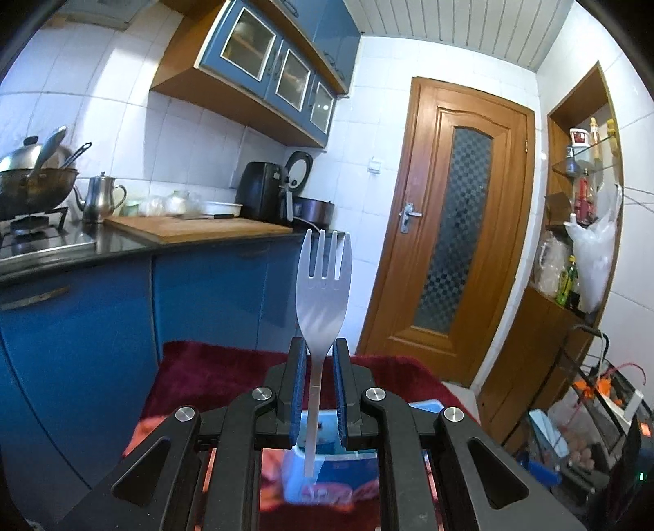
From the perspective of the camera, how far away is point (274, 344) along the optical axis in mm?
1139

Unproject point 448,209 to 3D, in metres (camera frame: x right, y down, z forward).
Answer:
(0.736, -0.409, 1.296)

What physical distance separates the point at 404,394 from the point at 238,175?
51.88 inches

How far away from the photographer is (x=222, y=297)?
2.338 ft

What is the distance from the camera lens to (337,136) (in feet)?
4.780

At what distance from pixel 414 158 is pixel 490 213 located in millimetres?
560

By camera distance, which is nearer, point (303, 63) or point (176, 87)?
point (176, 87)

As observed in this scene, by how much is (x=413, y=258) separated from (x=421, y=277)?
0.415 feet

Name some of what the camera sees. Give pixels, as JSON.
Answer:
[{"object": "kettle", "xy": [100, 199]}, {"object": "pale grey fork", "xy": [323, 286]}]

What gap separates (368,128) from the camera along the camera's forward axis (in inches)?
54.26

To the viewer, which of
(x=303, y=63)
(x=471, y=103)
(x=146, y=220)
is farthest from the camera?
(x=471, y=103)

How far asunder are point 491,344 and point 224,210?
1.684 m

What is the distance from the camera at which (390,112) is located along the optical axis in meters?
1.303

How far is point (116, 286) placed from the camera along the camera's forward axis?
0.375 metres

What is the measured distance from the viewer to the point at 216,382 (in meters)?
0.381

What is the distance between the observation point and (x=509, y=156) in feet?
3.512

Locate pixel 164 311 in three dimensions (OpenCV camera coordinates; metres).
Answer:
(-0.373, 0.076, 0.513)
